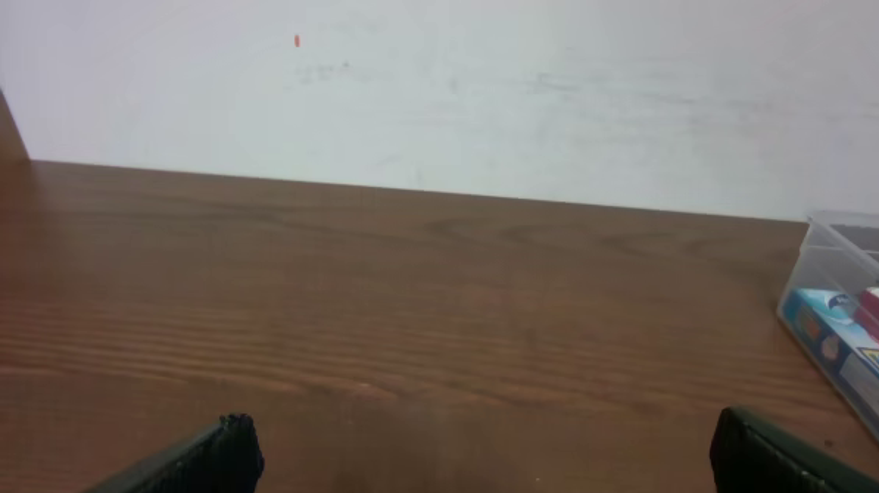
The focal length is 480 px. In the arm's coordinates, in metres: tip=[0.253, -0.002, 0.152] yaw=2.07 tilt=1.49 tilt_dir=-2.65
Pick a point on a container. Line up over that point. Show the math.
Container: at (862, 317)
Spot straight below the gripper: below the image
Error right in the image ~ 0.287 m
Error up in the image ~ 0.208 m
Image right, in the arm's axes = (cos(yaw), sin(yaw)) = (cos(2.07), sin(2.07)) = (-0.479, 0.878)
Image up, in the arm's axes = (-sin(yaw), cos(yaw)) = (-0.878, -0.479)
Move = error right * image right + error up * image up = 0.287 * (-0.479, 0.878) + 0.208 * (-0.878, -0.479) = (-0.320, 0.152) m
Target = tip + move = (0.253, -0.002) + (-0.320, 0.152) = (-0.067, 0.150) m
Distance to move = sqrt((-0.320)**2 + 0.152**2) = 0.354 m
Lined up to begin with (within 0.02 m)? 0.354 >= 0.02, so no
